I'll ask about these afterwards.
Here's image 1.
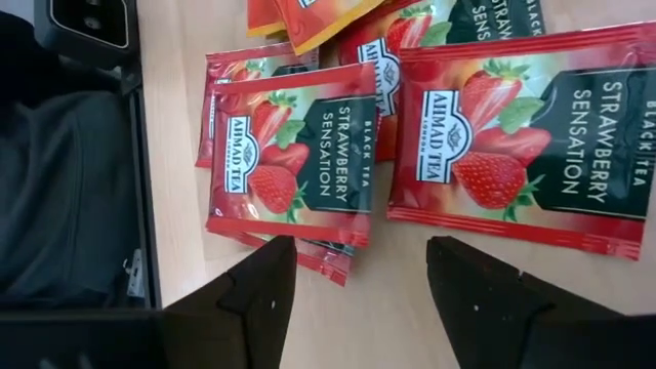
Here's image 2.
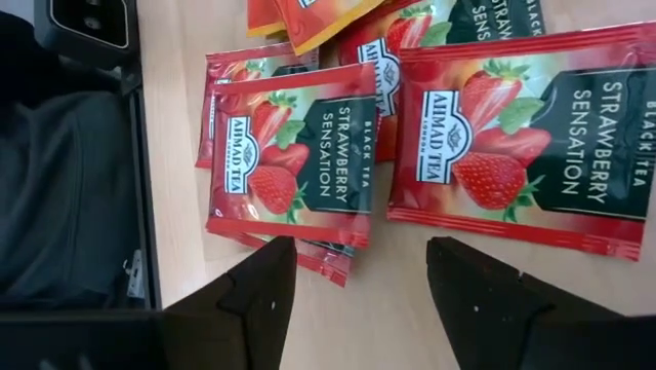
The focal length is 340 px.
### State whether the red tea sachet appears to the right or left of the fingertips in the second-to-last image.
Right

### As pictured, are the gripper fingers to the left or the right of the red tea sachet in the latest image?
Left

